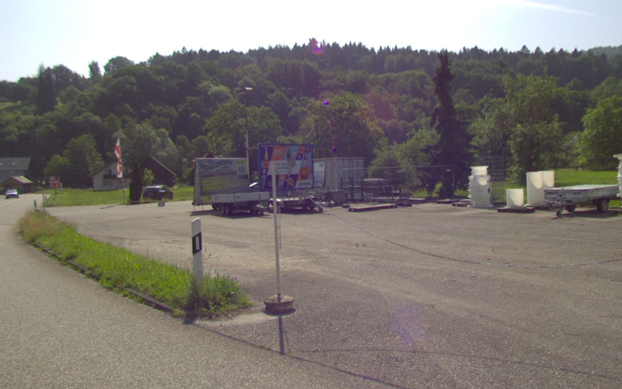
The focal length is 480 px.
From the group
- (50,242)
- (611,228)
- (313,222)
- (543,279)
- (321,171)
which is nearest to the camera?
(543,279)

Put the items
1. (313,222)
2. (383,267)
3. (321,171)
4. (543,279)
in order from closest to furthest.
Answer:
(543,279) → (383,267) → (313,222) → (321,171)

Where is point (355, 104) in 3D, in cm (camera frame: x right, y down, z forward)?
(648, -1249, 6850)

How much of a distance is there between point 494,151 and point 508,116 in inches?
249

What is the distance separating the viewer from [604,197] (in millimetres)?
16666

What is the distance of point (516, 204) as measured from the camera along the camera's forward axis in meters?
18.6

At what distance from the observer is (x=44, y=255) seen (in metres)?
13.3

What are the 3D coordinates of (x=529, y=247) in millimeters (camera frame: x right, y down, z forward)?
(4803, 1124, 10249)

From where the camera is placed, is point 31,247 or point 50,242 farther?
point 31,247

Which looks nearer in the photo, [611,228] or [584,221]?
[611,228]

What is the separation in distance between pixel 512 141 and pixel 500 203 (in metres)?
22.1

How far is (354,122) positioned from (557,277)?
57547 mm

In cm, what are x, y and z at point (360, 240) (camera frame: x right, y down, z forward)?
(134, 120, 1291)

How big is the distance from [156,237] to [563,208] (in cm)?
1419

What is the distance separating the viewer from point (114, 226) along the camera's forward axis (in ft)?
72.1

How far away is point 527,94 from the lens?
133 feet

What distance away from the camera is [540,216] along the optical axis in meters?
16.9

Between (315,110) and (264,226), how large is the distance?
5125 centimetres

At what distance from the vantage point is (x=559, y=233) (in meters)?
12.2

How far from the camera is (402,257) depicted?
9.98 metres

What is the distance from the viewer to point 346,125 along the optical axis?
64.7 m

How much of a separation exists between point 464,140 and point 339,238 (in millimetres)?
16125

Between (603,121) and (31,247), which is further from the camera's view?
(603,121)
